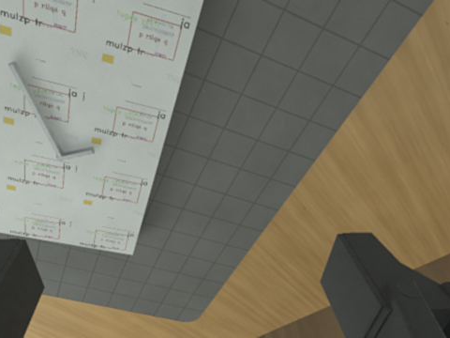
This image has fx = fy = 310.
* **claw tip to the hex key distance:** 125 mm.
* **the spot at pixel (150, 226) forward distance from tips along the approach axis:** 119 mm.
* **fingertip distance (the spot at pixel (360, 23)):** 163 mm.
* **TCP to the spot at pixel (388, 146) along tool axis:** 119 mm.
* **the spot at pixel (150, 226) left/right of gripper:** Left.
